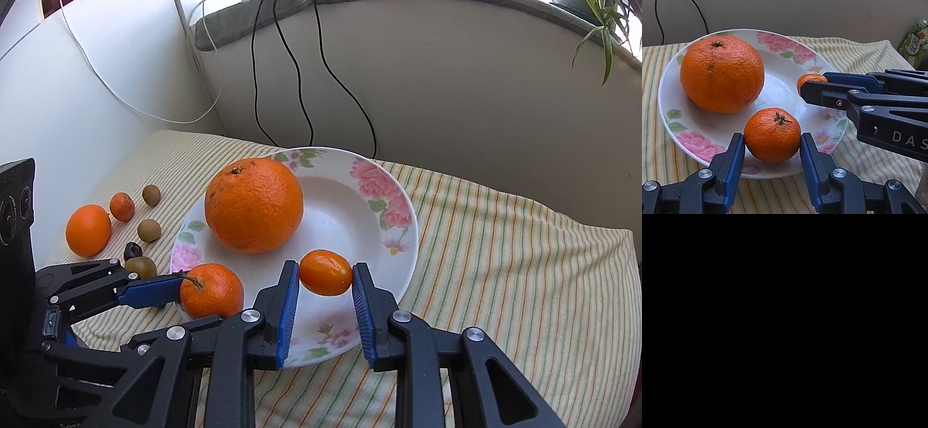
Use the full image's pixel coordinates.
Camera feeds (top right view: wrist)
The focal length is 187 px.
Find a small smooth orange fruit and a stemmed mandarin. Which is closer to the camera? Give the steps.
Small smooth orange fruit: at (807, 78), depth ≈ 15.2 cm
Stemmed mandarin: at (772, 135), depth ≈ 10.4 cm
Comparison: 10.4 < 15.2
Closer: stemmed mandarin
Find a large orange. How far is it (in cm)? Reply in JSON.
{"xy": [721, 75], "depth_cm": 13.1}
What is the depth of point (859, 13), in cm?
49.3
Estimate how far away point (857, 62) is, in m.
0.283
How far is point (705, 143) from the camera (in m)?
0.127
